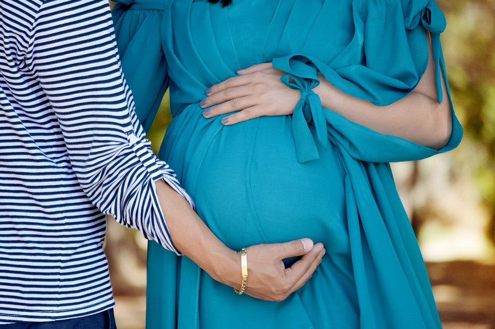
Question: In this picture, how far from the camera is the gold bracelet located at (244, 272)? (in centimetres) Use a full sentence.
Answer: The estimated depth of the gold bracelet located at (244, 272) from the camera is 120.7 cm.

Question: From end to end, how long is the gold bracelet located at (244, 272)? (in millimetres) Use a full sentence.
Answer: A ruler laid along the gold bracelet located at (244, 272) would read about 67 mm.

